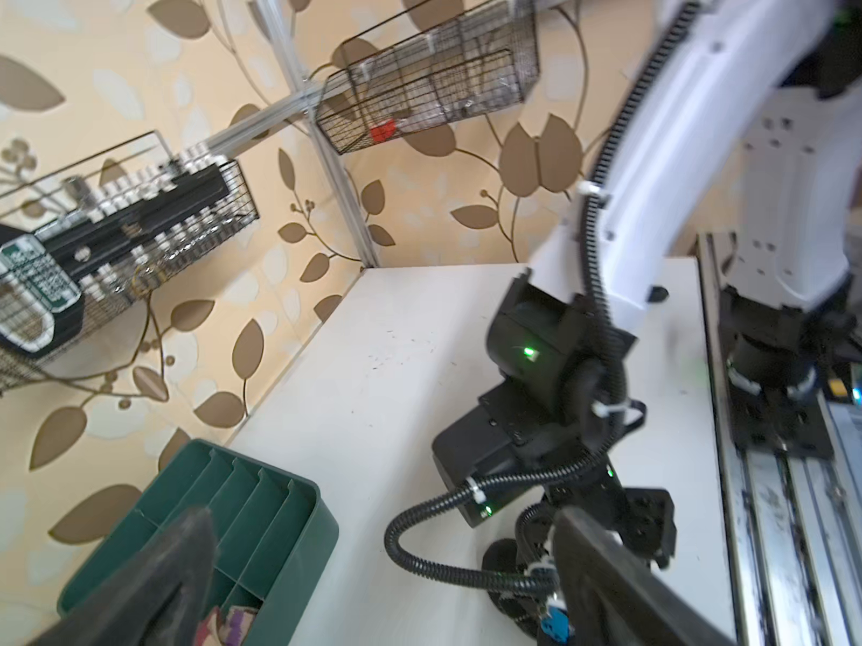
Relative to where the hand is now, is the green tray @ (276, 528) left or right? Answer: Left.
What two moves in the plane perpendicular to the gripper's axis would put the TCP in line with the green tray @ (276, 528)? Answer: Left 13 centimetres and down 32 centimetres.
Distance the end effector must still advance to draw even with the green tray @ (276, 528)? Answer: 23 centimetres.
